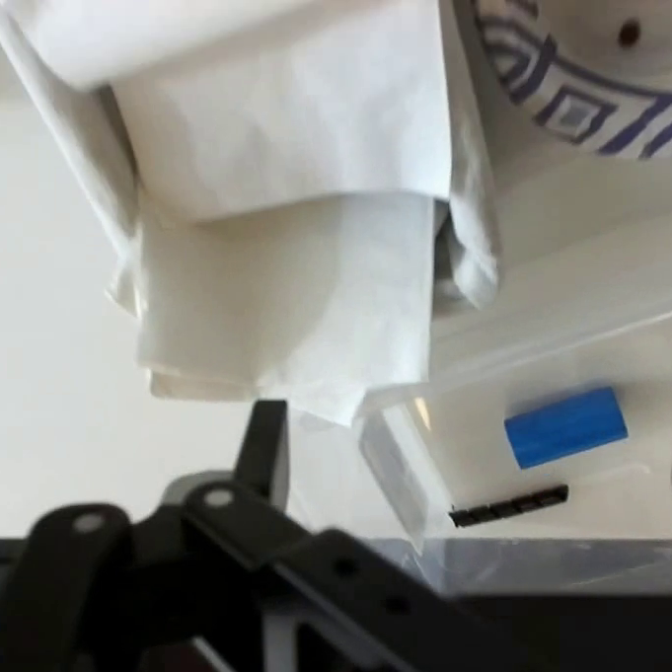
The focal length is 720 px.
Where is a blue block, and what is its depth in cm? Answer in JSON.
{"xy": [568, 427], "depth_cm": 40.7}
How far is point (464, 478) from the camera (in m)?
0.451
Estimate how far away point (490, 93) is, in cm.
32.5
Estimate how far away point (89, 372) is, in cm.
43.9
